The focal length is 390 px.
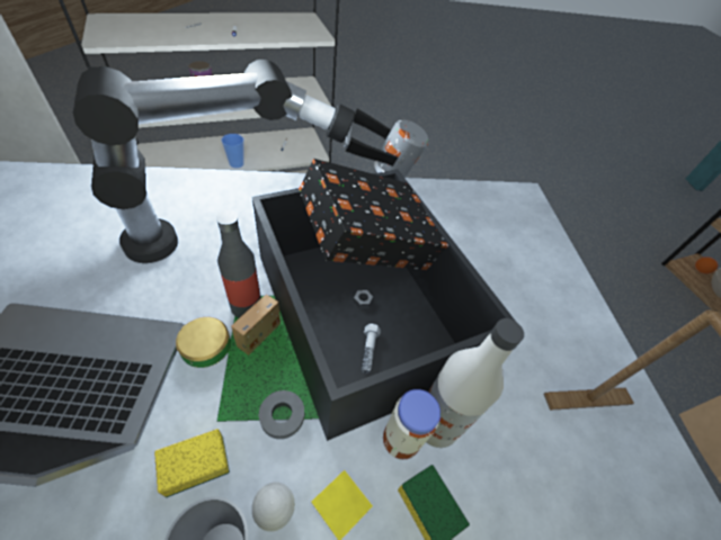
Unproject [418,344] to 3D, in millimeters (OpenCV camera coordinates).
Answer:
(109, 141, 725)

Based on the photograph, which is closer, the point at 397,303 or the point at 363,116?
the point at 397,303

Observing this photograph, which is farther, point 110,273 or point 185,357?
point 110,273

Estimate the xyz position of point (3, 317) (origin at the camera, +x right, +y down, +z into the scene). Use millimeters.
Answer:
(-614, 83, 664)

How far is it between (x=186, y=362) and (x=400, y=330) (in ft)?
1.256

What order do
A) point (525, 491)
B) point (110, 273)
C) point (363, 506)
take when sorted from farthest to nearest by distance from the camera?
point (110, 273) > point (525, 491) > point (363, 506)

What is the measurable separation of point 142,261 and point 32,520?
1.434 feet

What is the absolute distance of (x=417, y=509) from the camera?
52.4cm

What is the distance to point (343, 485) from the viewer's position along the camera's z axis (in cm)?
56.1

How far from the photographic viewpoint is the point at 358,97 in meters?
2.556

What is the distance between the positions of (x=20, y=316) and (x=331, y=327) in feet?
1.769

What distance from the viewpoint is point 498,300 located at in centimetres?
59.9

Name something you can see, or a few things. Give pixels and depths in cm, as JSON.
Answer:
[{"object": "bolt", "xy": [371, 334], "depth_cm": 70.6}, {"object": "ball", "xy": [273, 506], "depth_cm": 49.2}, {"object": "box", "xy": [368, 218], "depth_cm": 59.8}]

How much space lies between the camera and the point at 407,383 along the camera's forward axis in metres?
0.546

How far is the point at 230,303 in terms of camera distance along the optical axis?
0.694 meters

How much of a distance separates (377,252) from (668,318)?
1628 millimetres

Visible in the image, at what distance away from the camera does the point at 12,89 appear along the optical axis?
44.99 inches

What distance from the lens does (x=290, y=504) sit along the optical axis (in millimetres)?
505
